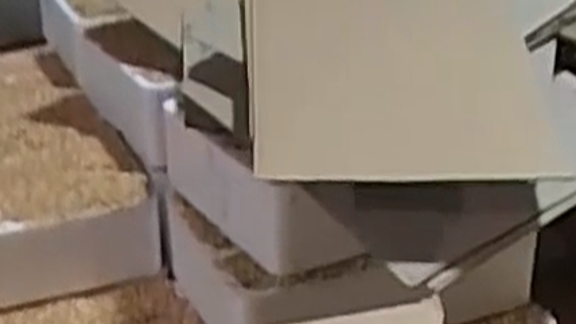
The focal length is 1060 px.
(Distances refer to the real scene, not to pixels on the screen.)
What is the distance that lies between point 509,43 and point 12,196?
1.276 feet

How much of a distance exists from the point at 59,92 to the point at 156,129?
0.628 ft

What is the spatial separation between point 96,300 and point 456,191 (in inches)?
13.75

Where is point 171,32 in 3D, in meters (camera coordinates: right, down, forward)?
(-0.088, -0.098, 0.804)

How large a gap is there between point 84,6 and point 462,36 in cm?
42.4

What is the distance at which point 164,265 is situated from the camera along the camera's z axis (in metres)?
0.855

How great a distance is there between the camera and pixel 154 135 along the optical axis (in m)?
0.855

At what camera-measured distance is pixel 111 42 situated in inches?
35.29

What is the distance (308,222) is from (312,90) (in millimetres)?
288

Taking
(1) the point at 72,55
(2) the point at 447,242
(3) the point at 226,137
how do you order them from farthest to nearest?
1. (1) the point at 72,55
2. (3) the point at 226,137
3. (2) the point at 447,242

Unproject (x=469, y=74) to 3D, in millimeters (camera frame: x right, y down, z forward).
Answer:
(131, -63, 780)

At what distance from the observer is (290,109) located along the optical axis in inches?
39.91

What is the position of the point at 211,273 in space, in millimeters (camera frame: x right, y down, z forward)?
(-54, 80, 753)

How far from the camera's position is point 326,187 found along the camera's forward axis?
2.089ft

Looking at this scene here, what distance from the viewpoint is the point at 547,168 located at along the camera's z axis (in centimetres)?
59.1

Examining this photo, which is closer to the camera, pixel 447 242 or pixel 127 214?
pixel 447 242

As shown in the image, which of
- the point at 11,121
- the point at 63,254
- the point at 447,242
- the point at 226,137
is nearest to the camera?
the point at 447,242

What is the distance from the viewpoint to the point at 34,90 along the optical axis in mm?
1017

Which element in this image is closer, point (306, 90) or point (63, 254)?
point (63, 254)

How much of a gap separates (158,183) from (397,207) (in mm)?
296

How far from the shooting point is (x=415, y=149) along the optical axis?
36.10 inches

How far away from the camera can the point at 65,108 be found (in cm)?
95.8

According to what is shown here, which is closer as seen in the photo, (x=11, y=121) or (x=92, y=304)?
(x=92, y=304)
